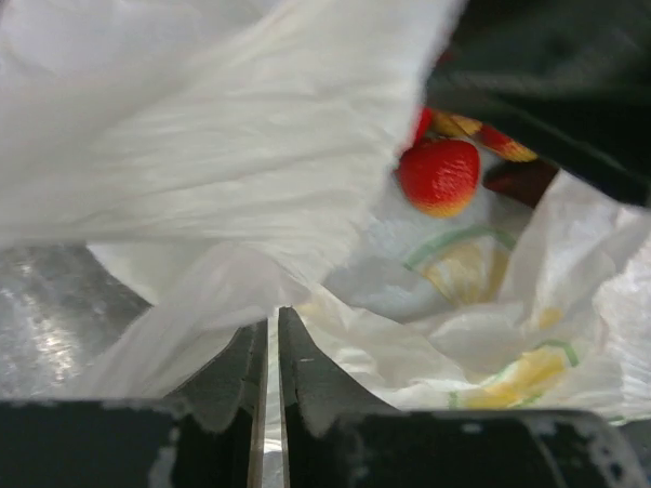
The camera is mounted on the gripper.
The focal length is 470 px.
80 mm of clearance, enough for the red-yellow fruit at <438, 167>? yes
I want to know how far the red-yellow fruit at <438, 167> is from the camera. 211 mm
